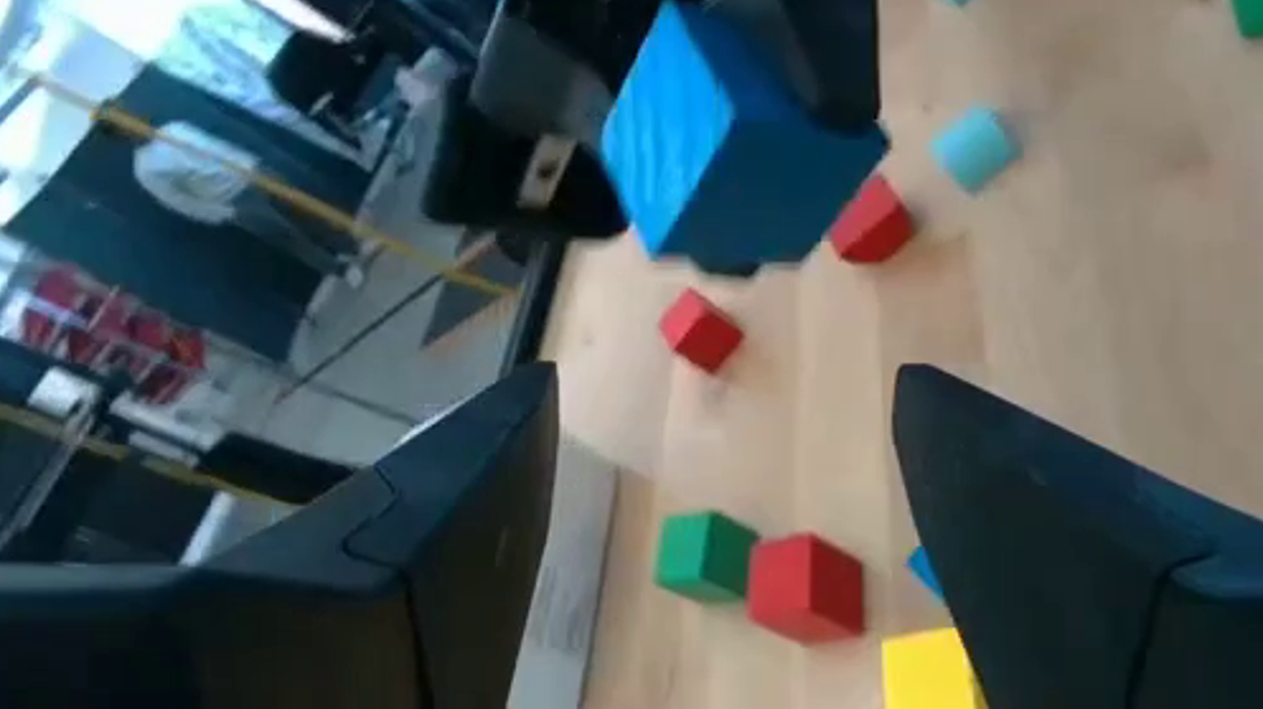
The blue block seen at (735, 176) less wide than 0.8 inches?

no

What's the grasp width for the red block seen at (806, 595)? Give it in inches.

1.6 inches

Tell me: the red block seen at (806, 595) or the blue block seen at (735, 176), which is nearer the camera?

the blue block

Checking: how far is the blue block seen at (735, 176) from the red block seen at (806, 595)? Give it in inches.

8.3 inches

